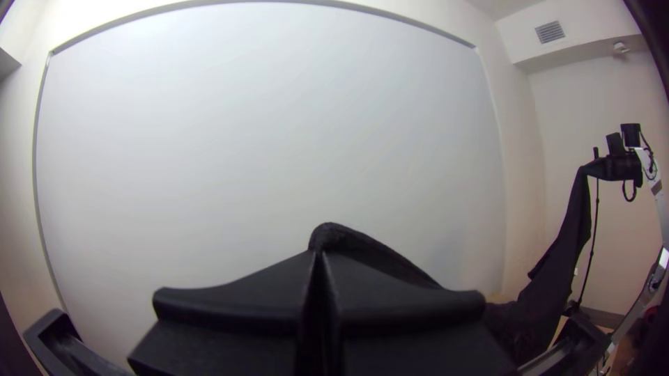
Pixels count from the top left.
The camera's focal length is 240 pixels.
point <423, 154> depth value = 29.1 inches
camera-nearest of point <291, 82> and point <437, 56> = point <291, 82>
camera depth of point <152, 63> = 18.1 inches
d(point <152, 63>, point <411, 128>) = 31.6 inches
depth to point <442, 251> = 30.4 inches
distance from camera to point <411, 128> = 28.5 inches
